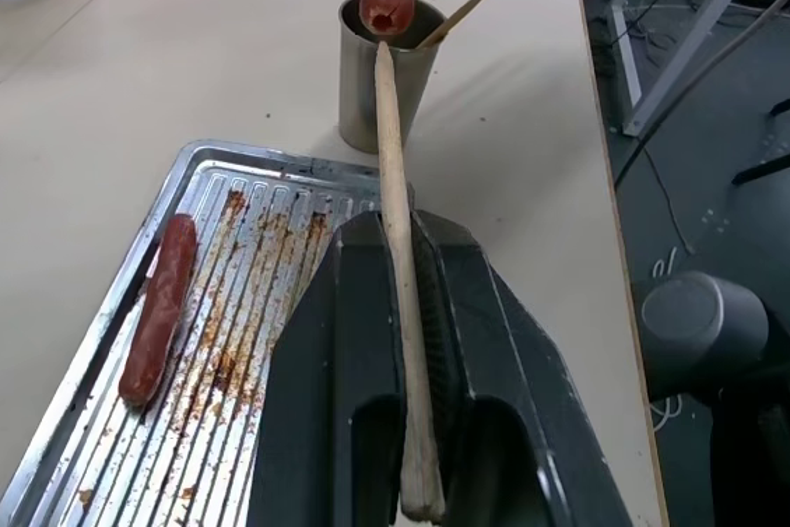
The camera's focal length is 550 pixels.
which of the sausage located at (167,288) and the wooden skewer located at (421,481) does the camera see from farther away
the sausage
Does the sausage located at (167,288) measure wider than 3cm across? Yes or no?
no
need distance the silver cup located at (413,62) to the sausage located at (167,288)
17.2cm
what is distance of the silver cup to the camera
29.8cm
